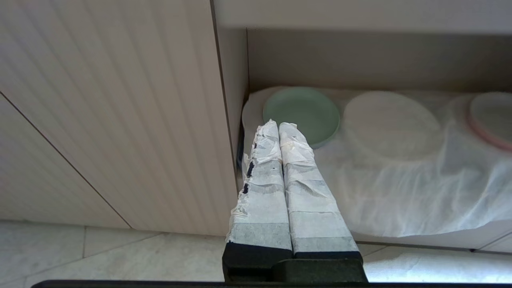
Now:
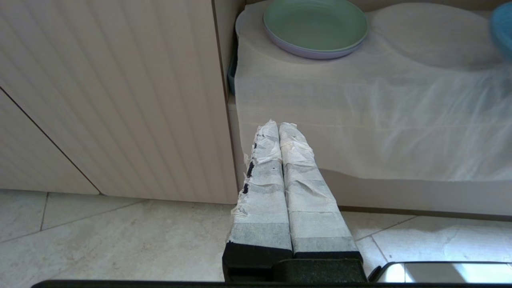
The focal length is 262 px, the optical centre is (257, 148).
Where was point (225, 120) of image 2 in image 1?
[234, 189]
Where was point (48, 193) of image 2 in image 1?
[86, 226]
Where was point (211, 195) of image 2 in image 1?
[221, 231]
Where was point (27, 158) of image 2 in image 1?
[78, 205]
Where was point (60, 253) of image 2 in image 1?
[100, 276]
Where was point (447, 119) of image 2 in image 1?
[395, 191]
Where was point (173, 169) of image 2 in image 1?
[192, 215]
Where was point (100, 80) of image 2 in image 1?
[147, 166]
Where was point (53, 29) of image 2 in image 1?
[120, 142]
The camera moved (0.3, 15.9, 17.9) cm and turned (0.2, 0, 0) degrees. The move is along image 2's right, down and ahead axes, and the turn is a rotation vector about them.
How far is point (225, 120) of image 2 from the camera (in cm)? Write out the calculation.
Same point in image 1: (234, 189)
Lens distortion: small
Corrected for the turn = (234, 189) rotated by (-0.2, 0, 0) degrees = (234, 190)
Disparity in y = 190 - 120 = 70 px
Pixels from centre = 190 - 148 = 42 px
Depth = (focal length * move down - pixels from centre * move ahead) / disparity = (262 * 15.9 - 42 * 17.9) / 70 = (4165.8 - 751.8) / 70 = 3414 / 70 = 48.8 cm
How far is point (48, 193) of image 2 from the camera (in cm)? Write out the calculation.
Same point in image 1: (86, 226)
Lens distortion: small
Corrected for the turn = (86, 226) rotated by (-0.2, 0, 0) degrees = (86, 227)
Disparity in x = 86 - 48 = 38 px
Pixels from centre = 86 - 257 = -171 px
Depth = (focal length * move right - pixels from centre * move ahead) / disparity = (262 * 0.3 - (-171) * 17.9) / 38 = (78.6 - (-3060.9)) / 38 = 3139.5 / 38 = 82.6 cm
